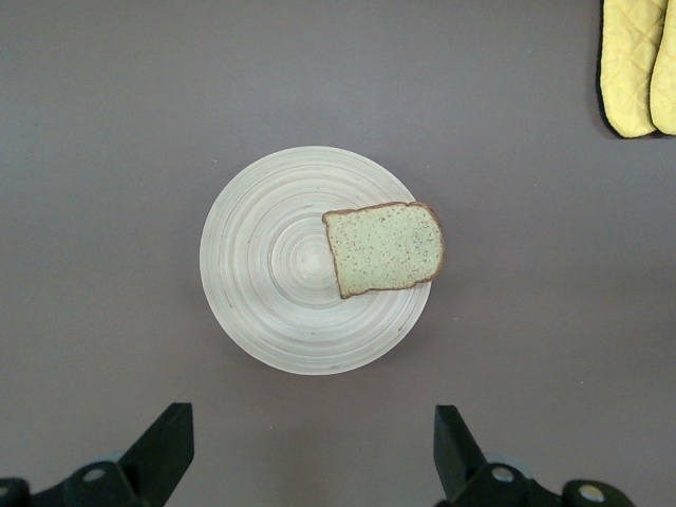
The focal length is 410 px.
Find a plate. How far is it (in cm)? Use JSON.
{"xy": [266, 261], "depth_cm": 54.9}
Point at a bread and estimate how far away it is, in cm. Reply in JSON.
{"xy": [386, 245], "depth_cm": 50.9}
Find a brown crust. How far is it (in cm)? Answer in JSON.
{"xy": [416, 203], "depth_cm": 48.9}
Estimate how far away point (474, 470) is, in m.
0.112
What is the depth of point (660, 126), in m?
0.505
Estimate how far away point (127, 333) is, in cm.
57.5
